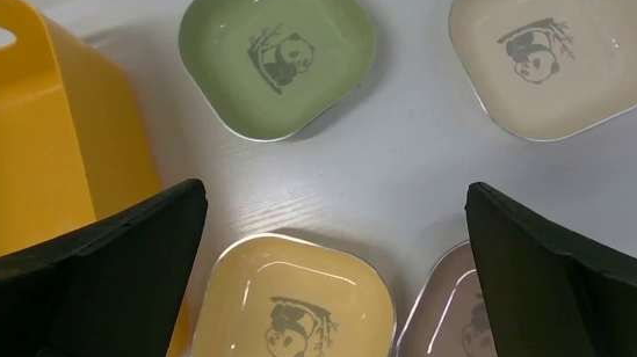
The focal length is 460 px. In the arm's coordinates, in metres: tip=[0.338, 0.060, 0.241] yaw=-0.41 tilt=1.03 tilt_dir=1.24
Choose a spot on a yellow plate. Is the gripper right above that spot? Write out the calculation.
Yellow plate: at (290, 322)
Going straight down, the gripper lands at: (380, 200)
Gap right in the image ≈ -0.071 m
Gap up in the image ≈ -0.097 m
Image right, in the arm's axes = (cos(yaw), sin(yaw)) = (cos(-0.41), sin(-0.41)) = (0.917, -0.399)
Image up, in the arm's axes = (-sin(yaw), cos(yaw)) = (0.399, 0.917)
Move = gap right × image right + gap up × image up = -0.071 × (0.917, -0.399) + (-0.097) × (0.399, 0.917) = (-0.104, -0.061) m
Goal = tip + move = (0.338, 0.060) + (-0.104, -0.061) = (0.234, -0.001) m
Length of the move = √((-0.104)² + (-0.061)²) = 0.121 m
Lined up (within 0.02 m)? 0.121 ≥ 0.02, so no
